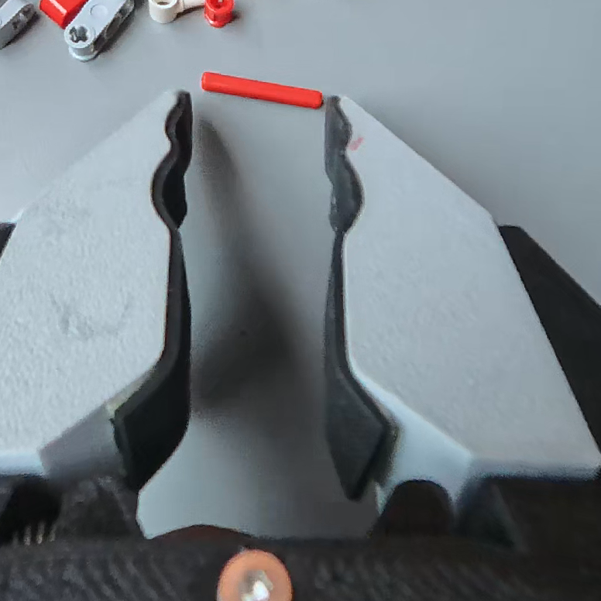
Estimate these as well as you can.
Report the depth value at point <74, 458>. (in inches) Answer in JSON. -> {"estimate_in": 2.7}
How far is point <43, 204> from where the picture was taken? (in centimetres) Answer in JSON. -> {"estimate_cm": 9.4}
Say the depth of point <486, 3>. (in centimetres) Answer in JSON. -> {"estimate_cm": 16.9}
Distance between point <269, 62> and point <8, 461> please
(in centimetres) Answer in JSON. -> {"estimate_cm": 12.2}
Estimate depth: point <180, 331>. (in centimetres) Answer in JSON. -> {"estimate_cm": 8.0}
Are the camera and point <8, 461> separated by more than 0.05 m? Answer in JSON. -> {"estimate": true}
